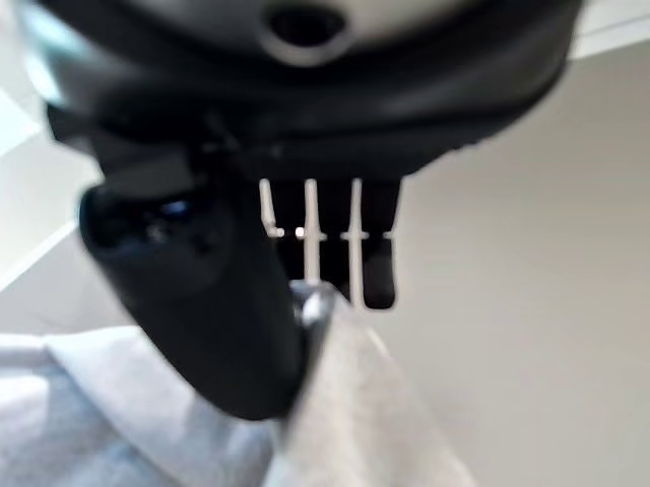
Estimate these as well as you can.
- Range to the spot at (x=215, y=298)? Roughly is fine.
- 6 cm
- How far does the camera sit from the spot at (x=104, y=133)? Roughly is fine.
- 5 cm
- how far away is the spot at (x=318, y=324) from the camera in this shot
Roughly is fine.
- 10 cm
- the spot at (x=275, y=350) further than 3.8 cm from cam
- yes
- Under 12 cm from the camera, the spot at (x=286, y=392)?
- yes
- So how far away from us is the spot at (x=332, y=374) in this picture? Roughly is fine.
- 10 cm
